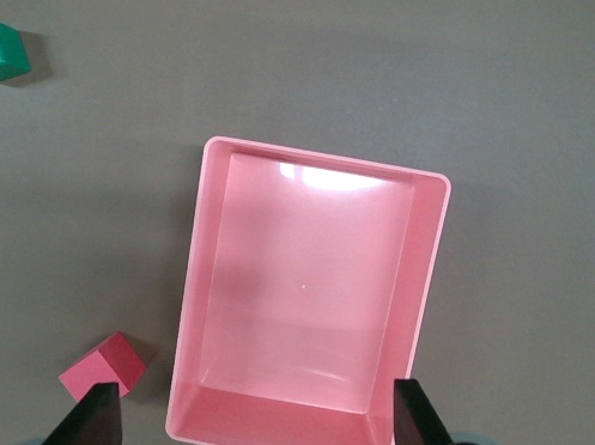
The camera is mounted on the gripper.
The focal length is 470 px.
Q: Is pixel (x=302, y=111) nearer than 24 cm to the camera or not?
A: No.
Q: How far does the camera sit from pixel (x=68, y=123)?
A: 53.8 cm.
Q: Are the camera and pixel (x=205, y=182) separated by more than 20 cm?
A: Yes.
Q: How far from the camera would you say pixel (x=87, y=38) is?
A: 52.4 cm.
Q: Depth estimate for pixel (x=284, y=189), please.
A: 54.2 cm.
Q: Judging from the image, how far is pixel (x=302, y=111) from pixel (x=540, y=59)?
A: 27.3 cm.
